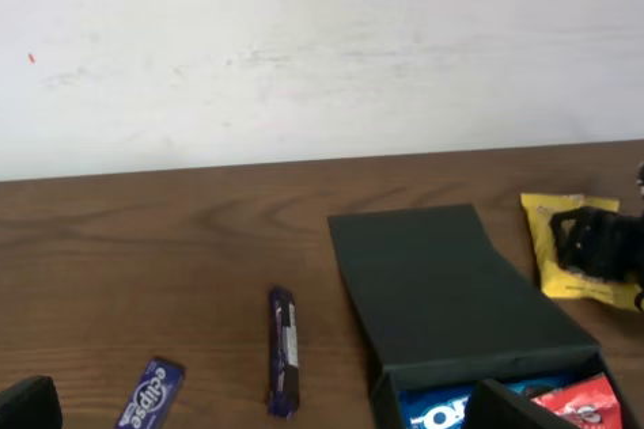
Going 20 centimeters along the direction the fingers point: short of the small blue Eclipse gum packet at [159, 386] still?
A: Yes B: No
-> A
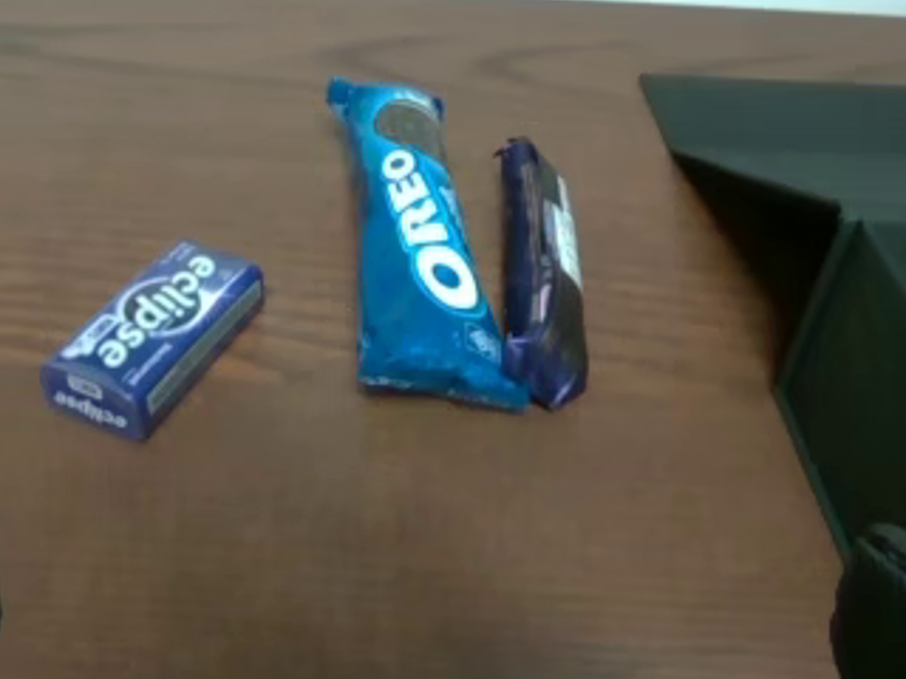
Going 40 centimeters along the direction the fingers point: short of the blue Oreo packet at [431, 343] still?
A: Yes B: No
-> B
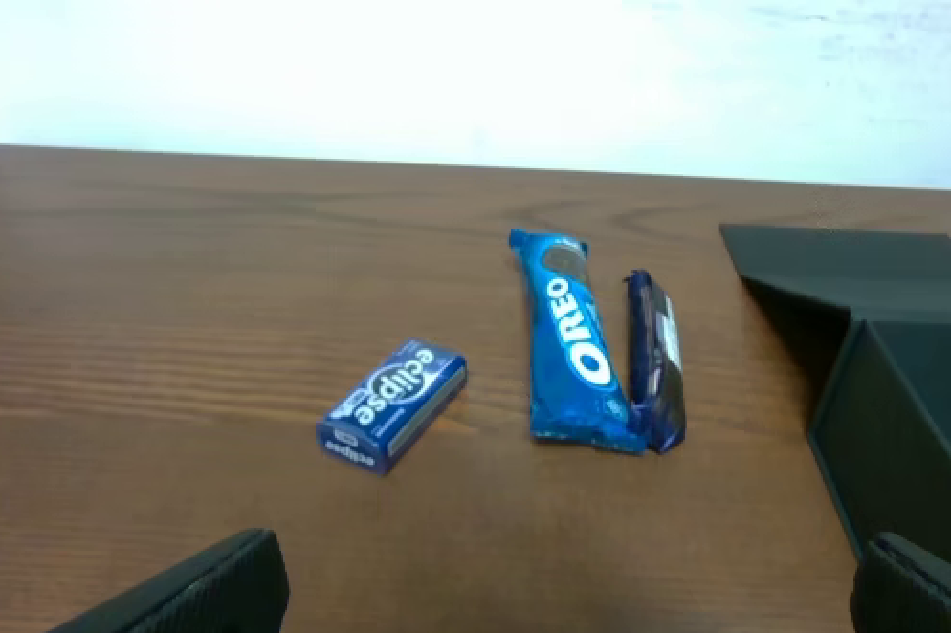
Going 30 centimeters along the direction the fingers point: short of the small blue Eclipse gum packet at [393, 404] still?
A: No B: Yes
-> A
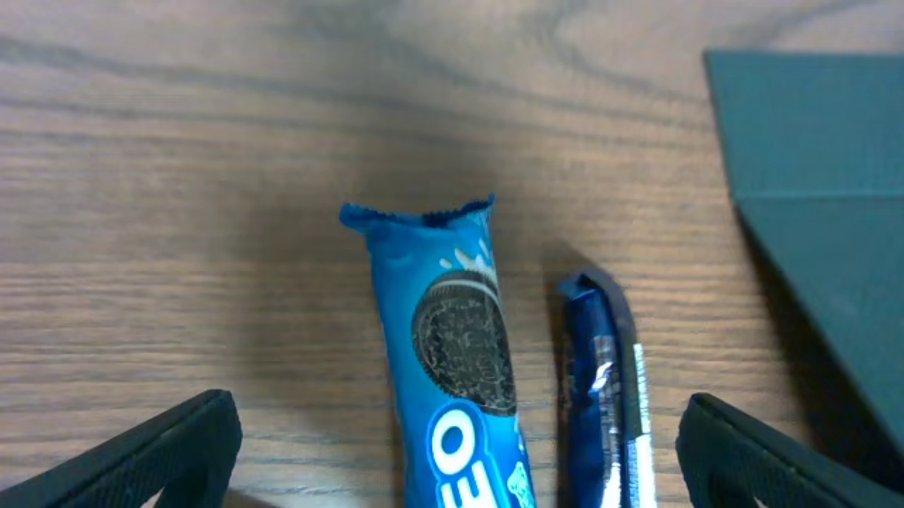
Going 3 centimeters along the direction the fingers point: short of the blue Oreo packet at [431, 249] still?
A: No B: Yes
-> B
